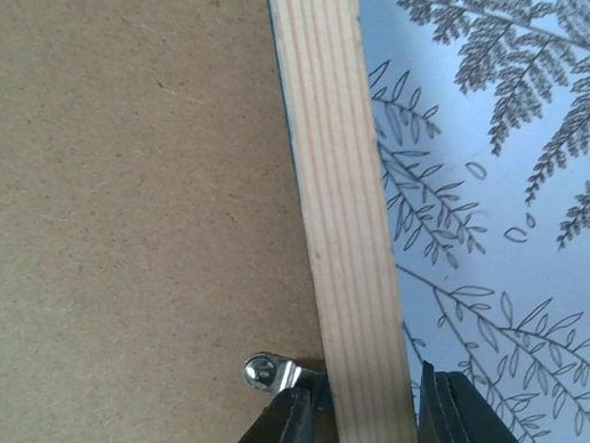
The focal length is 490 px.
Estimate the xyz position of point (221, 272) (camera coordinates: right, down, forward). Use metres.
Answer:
(-0.015, 0.011, 0.105)

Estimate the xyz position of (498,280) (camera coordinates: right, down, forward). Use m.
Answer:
(0.045, 0.013, 0.103)

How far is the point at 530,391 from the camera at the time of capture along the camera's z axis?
10.4cm

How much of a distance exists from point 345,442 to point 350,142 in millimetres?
57

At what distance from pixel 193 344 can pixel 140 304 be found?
0.54 inches

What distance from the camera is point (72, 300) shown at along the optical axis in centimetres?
10.8

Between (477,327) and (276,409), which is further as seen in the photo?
(477,327)

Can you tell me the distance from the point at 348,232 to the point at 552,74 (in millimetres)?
57

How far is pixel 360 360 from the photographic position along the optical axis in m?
0.090

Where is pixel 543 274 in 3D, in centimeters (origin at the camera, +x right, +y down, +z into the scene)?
(5.5, 1.2, 10.2)

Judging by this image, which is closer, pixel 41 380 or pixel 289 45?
pixel 289 45

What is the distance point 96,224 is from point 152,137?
21 mm

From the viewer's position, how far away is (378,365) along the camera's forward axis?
0.295 feet

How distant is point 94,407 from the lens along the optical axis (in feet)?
0.358

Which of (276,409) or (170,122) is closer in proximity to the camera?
(276,409)

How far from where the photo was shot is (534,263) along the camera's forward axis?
10.2 cm

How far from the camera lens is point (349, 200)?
8.9 cm

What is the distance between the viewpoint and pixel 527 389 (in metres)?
0.104

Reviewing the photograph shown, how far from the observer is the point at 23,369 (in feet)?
0.359

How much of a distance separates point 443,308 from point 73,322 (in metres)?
0.079
